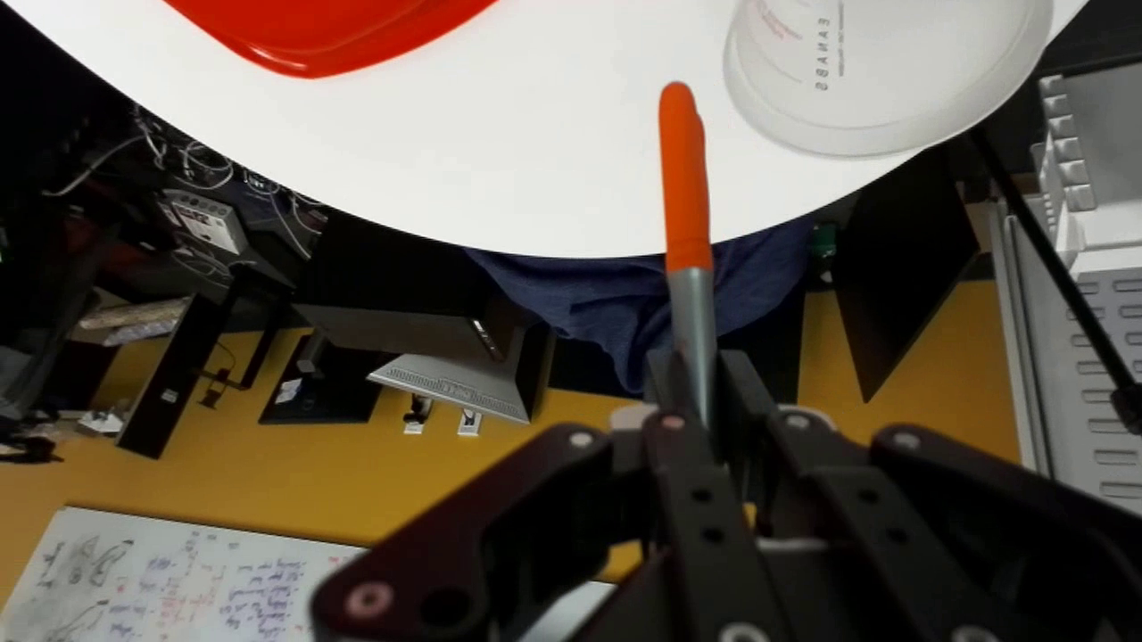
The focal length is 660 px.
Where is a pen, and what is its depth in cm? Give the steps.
Pixel: (685, 177)
Edges: (666, 258), (711, 256)
Apparent size = sqrt((711 - 666)**2 + (258 - 256)**2) = 45 px
Real size ~ 1.1 cm
Distance from the camera = focal length * real size / apparent size = 660 * 1.1 / 45 = 16.1 cm
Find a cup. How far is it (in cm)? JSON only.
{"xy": [893, 80], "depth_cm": 23.3}
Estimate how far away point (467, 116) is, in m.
0.414
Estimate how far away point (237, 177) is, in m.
1.885
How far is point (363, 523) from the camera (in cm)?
191.0
